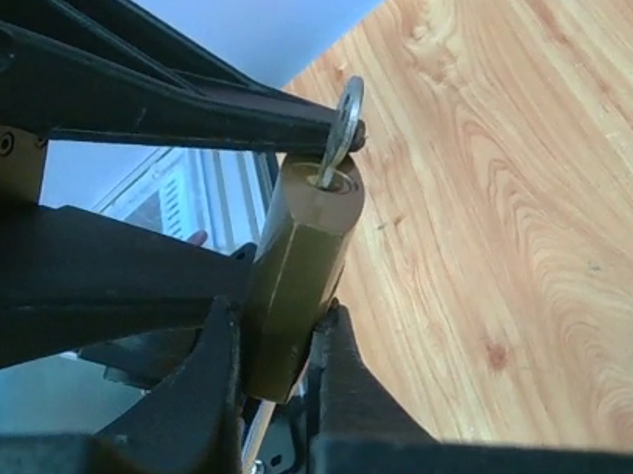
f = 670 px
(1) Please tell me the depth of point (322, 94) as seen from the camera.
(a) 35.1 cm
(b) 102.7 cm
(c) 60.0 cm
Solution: c
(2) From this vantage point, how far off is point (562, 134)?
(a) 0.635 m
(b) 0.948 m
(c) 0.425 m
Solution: c
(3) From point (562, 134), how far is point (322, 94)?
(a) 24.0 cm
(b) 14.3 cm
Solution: a
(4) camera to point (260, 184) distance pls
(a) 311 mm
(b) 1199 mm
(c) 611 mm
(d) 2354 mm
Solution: c
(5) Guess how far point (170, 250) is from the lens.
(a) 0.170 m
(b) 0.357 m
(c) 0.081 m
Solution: a
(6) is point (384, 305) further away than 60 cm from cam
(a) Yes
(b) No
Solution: b
